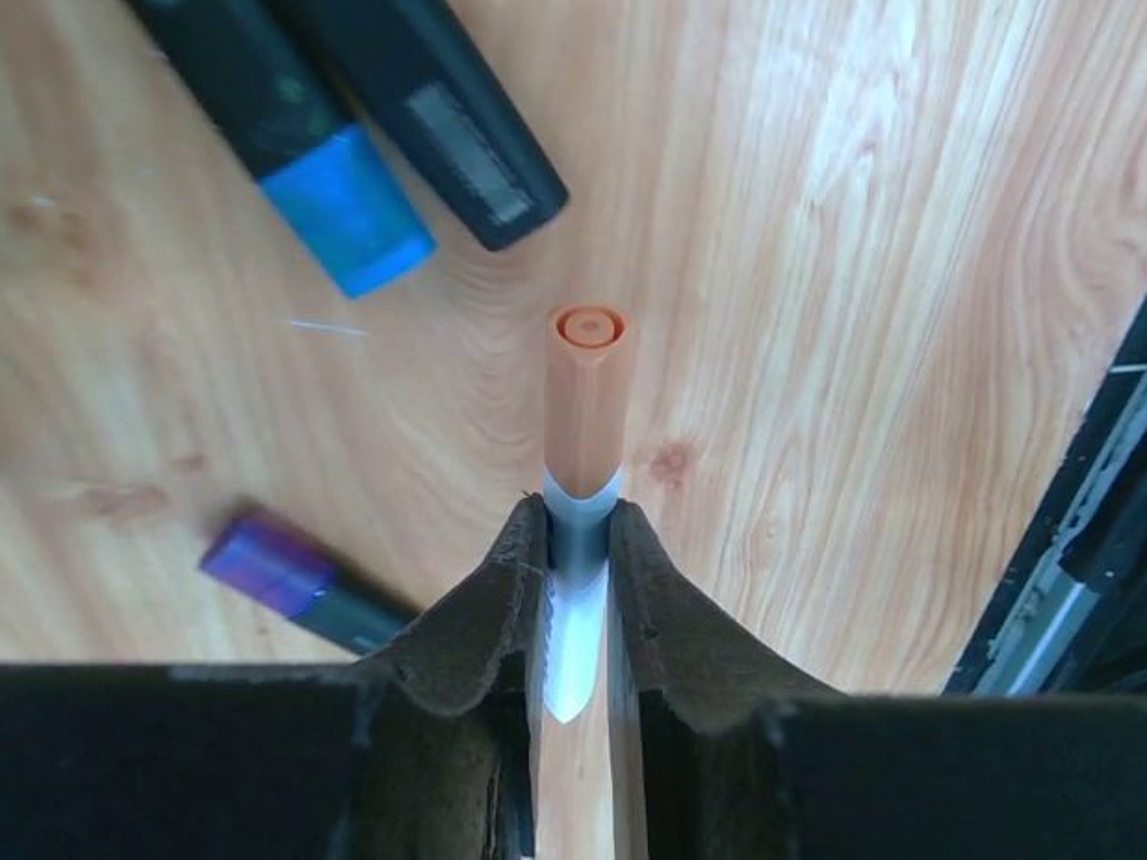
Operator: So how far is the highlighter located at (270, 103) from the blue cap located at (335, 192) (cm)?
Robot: 2.1 cm
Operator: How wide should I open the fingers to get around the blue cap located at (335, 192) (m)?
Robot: 0.025 m
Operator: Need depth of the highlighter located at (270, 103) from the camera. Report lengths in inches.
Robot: 6.3 in
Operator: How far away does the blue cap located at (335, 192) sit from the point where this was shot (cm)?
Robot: 17.1 cm
